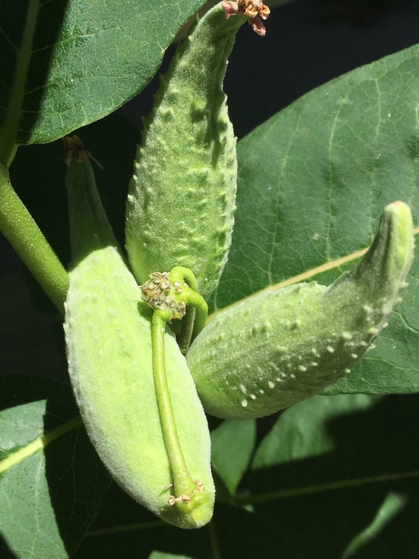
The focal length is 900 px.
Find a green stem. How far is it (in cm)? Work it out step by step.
Location: (167, 409)
Edges: (153, 312), (182, 494)
Size in the image = √((182 - 153)² + (494 - 312)²) = 184 px
Real size ≈ 4.2 cm
Distance = focal length · real size / size in the image = 900 · 4.2 / 184 = 20.5 cm
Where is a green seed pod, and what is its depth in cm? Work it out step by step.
Location: (129, 370)
Edges: (69, 153), (183, 527)
Size in the image = √((183 - 69)² + (527 - 153)²) = 391 px
Real size ≈ 9.2 cm
Distance = focal length · real size / size in the image = 900 · 9.2 / 391 = 21.2 cm
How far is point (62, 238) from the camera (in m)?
0.290
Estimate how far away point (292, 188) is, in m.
0.266
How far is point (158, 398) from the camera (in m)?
0.206
